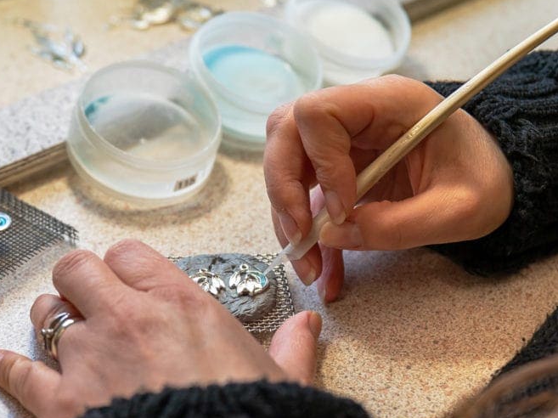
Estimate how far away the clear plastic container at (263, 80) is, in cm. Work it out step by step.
Endpoints: (255, 12), (255, 151)
True size: about 5.3 cm
Apparent size = 151 - 12 = 139 px
Focal length: about 1310 px
Depth = focal length * true size / apparent size = 1310 * 5.3 / 139 = 49.9 cm
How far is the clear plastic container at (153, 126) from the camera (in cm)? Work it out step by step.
Endpoints: (66, 136), (221, 136)
True size: about 5.6 cm
Apparent size = 221 - 66 = 155 px
Depth = focal length * true size / apparent size = 1310 * 5.6 / 155 = 47.3 cm
